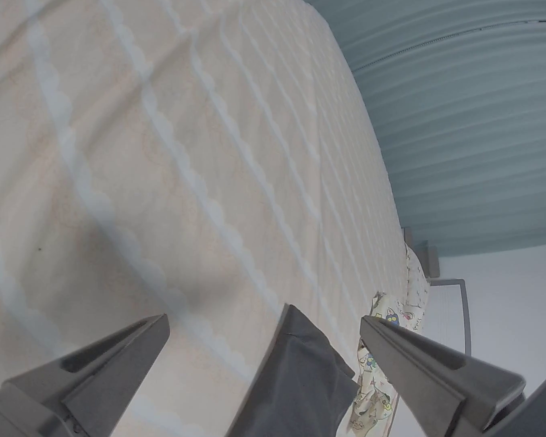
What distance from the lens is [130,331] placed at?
0.215ft

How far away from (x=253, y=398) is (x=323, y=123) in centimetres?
46.8

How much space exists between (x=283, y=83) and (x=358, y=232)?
1.194 feet

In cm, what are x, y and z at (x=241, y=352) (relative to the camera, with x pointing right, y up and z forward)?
(-2.8, -12.8, 17.6)

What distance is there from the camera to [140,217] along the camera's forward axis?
128mm

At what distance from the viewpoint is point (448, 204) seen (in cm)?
135.7

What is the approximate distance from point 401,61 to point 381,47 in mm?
147

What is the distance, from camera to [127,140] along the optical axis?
0.12 meters

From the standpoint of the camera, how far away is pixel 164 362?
120 millimetres

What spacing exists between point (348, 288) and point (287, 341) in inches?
9.58

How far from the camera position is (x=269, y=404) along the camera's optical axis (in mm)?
169

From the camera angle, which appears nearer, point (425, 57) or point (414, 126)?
point (425, 57)

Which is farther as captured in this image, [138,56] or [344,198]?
[344,198]

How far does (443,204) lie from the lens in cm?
138.0

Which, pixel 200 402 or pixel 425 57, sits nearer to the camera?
pixel 200 402

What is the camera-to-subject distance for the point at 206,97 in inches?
7.26

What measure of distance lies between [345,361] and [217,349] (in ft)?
1.11

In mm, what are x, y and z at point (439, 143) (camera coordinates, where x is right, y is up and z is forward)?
(1139, 506, 1164)

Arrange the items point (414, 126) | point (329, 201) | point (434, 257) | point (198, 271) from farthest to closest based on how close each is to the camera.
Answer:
point (434, 257)
point (414, 126)
point (329, 201)
point (198, 271)

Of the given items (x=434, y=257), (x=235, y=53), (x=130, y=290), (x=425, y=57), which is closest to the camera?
(x=130, y=290)

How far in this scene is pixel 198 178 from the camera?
169 mm

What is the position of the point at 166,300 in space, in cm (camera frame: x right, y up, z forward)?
(-7.6, -5.9, 13.3)

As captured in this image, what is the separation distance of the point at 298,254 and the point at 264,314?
3.67 inches
